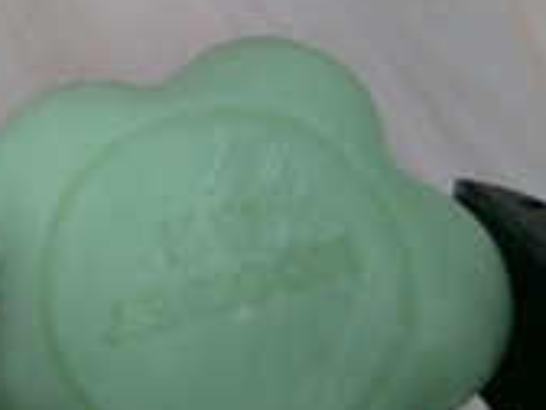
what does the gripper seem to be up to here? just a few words reaching for or handling the soap
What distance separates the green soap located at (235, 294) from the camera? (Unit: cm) 6.8
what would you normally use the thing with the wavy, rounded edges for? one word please washing
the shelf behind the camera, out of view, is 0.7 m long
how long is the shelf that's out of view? the shelf is 0.7 m long.
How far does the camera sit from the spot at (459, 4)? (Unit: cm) 17.1
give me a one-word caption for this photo soap
